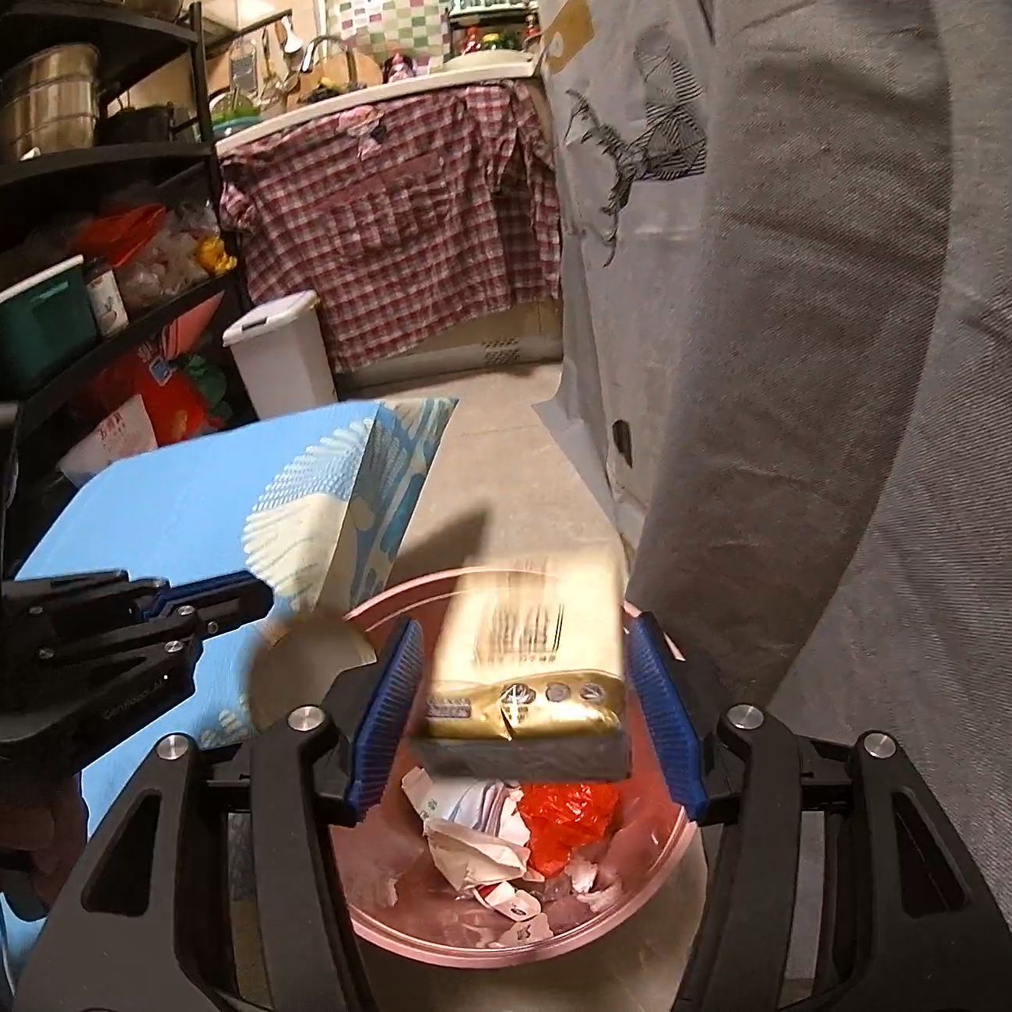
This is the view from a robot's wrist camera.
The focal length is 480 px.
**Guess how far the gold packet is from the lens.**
approx. 0.103 meters

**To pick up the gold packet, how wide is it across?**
approx. 0.047 meters

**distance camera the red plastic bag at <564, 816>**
approx. 0.319 meters

